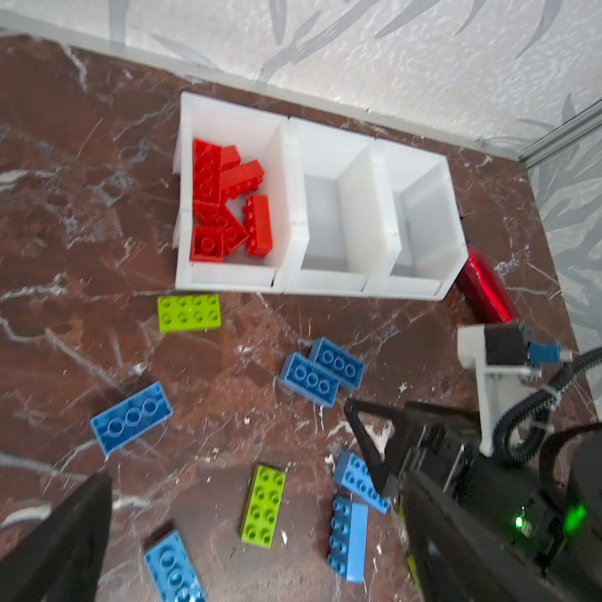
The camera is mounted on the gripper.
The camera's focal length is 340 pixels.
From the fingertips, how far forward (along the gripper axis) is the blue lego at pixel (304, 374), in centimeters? 23.9 cm
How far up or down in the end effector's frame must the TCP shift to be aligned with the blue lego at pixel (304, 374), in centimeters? 15.1 cm down
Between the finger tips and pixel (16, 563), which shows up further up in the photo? The finger tips
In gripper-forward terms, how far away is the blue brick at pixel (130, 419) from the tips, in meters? 0.173 m
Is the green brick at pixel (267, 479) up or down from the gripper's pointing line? Down
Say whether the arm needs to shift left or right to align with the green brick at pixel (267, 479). Right
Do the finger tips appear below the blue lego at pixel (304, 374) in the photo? Yes
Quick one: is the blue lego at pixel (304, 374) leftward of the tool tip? No
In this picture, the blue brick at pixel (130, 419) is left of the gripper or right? Left
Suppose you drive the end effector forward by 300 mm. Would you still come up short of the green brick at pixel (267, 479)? No
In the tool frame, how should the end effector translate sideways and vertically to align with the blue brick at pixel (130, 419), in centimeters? 11.4 cm left, then 14.4 cm down
